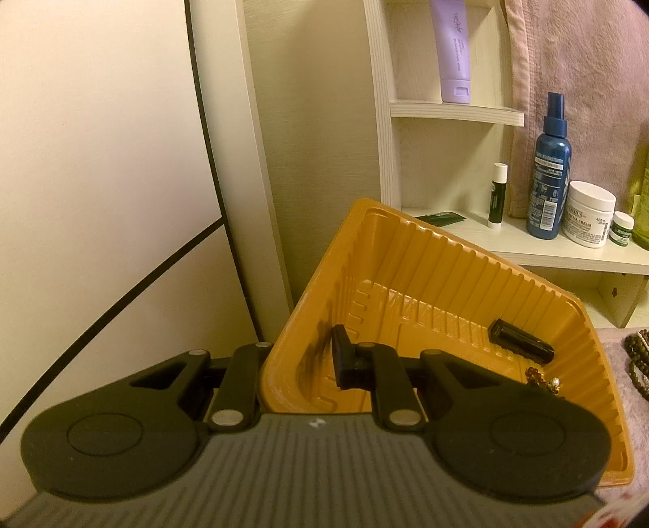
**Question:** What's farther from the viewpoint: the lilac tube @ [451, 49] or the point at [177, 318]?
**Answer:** The point at [177, 318].

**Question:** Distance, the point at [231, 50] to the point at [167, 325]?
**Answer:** 0.344 meters.

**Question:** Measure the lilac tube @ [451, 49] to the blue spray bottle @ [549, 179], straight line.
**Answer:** 0.165 meters.

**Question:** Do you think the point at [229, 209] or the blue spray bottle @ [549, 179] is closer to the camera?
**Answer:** The blue spray bottle @ [549, 179].

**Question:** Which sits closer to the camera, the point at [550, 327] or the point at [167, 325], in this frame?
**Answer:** The point at [550, 327].

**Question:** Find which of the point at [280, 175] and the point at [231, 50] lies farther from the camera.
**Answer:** The point at [280, 175].

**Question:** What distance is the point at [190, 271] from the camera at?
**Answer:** 0.360 meters.

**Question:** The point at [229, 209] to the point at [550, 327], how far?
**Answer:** 0.428 meters.

